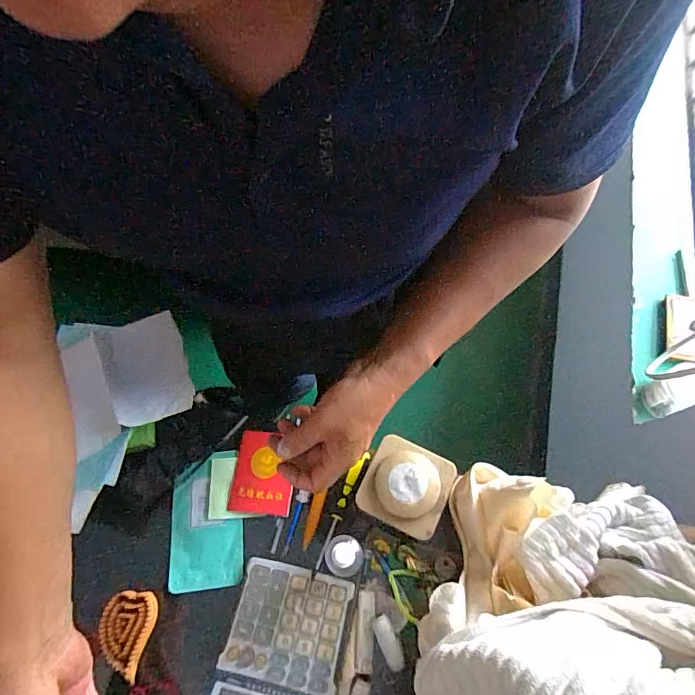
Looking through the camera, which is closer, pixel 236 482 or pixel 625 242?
pixel 236 482

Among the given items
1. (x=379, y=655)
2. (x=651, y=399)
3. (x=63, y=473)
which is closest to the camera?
(x=63, y=473)

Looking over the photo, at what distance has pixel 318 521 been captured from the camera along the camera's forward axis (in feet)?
1.84

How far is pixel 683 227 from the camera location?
991 millimetres

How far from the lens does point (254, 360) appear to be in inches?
24.70

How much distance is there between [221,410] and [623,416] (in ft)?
2.57

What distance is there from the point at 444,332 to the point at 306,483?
0.655 feet

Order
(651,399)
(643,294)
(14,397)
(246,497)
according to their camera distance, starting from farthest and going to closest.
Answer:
(643,294) → (651,399) → (246,497) → (14,397)

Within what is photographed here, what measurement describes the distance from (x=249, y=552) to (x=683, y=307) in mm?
985

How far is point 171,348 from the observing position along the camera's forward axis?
56.6cm

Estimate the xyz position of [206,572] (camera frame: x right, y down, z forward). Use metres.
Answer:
(-0.172, 0.275, 0.542)

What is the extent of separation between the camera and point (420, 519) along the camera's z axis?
501 mm

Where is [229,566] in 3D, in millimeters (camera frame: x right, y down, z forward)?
(-145, 270, 547)

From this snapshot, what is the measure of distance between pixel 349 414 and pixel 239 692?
1.082 feet

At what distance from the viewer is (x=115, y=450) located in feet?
1.66

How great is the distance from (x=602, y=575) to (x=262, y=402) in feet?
1.47

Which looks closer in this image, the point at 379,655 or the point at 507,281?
the point at 507,281

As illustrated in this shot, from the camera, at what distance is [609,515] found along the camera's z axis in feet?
1.61

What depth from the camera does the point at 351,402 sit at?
0.40 m

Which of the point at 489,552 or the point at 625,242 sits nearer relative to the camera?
the point at 489,552

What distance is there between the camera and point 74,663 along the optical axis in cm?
38.5

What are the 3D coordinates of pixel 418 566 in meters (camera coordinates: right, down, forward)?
(0.085, 0.261, 0.528)

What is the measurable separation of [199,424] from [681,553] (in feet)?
1.87
